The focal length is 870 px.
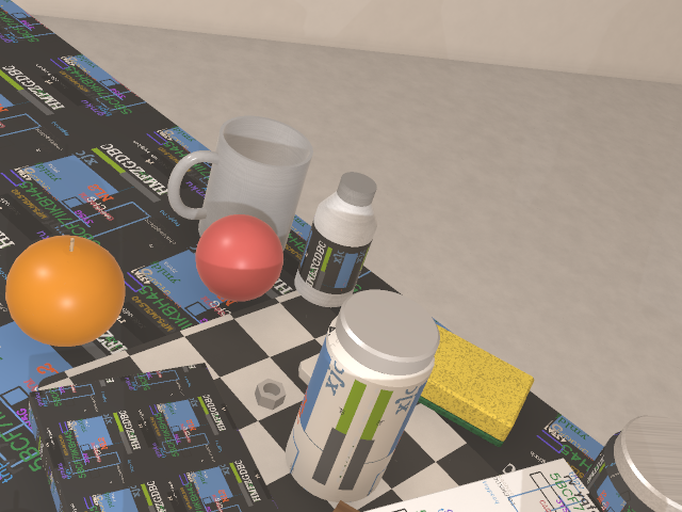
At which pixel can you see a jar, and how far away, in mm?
[361, 395], 516 mm

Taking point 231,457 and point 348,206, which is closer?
point 231,457

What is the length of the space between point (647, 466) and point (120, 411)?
33.9cm

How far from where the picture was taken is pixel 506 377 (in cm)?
69.1

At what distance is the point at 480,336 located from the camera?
2.050m

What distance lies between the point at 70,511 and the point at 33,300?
151 millimetres

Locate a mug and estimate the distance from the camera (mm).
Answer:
[247,177], 709 mm

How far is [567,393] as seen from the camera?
1.973 metres

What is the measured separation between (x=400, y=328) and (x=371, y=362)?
3.2cm

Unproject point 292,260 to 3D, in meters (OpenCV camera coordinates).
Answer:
(-0.044, 0.004, 0.781)

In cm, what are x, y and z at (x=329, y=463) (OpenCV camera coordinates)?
(-0.7, 13.3, 55.4)

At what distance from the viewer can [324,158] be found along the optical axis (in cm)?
250.6

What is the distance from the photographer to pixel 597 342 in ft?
7.086

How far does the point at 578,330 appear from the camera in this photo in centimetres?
218.1

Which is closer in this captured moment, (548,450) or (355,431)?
(355,431)

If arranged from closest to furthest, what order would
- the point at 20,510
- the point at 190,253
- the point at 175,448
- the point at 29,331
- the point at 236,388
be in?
1. the point at 20,510
2. the point at 175,448
3. the point at 29,331
4. the point at 236,388
5. the point at 190,253

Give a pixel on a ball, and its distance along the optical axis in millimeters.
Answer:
(239,257), 668 millimeters

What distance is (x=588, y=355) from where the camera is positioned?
2108 mm

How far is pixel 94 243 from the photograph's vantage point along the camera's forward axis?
61.9cm

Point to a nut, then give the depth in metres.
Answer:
(273, 389), 0.642 metres

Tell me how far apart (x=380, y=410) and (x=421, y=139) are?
2310 millimetres
